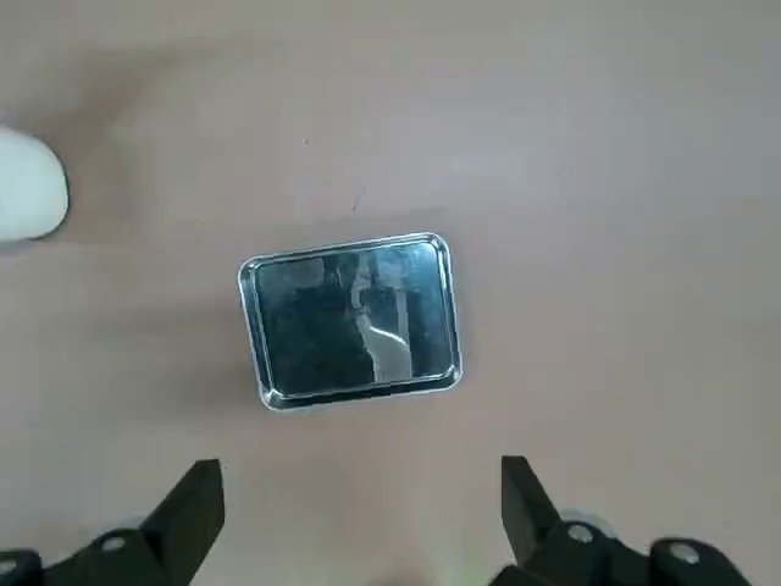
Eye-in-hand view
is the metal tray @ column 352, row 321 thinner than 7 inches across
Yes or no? no
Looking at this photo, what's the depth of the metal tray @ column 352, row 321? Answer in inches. 24 inches
